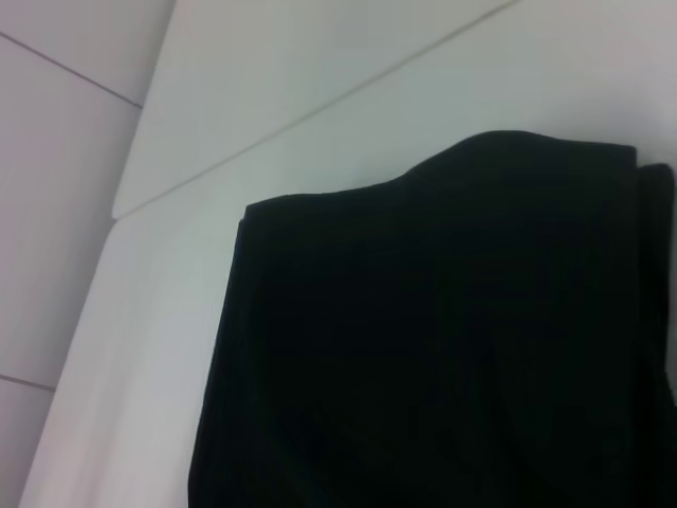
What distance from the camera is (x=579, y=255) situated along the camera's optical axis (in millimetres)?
239

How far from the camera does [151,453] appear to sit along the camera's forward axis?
491 millimetres

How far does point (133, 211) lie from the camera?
744 millimetres

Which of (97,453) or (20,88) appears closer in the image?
(97,453)

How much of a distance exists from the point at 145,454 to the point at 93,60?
1.877 ft

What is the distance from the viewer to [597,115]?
0.287 m

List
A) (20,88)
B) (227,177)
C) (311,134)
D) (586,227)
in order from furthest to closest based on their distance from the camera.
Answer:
(20,88), (227,177), (311,134), (586,227)

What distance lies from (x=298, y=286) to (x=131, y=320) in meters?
0.354

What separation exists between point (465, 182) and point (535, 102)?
0.067 meters

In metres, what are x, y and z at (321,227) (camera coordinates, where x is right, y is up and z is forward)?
(-0.012, 0.016, 0.336)

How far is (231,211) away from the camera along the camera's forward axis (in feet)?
1.779

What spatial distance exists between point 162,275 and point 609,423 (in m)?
0.472

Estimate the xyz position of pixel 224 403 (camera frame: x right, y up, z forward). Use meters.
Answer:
(-0.060, -0.073, 0.322)

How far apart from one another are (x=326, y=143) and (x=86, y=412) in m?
0.371

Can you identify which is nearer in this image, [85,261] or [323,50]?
[323,50]

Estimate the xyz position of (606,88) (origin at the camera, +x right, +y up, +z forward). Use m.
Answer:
(0.117, 0.075, 0.289)

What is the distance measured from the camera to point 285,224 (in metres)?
0.347

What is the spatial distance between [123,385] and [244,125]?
0.260m

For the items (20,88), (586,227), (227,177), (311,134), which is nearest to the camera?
(586,227)

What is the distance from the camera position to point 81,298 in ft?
2.668

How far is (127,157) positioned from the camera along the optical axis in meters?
0.875

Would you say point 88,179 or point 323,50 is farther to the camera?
point 88,179

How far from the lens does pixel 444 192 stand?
294 millimetres
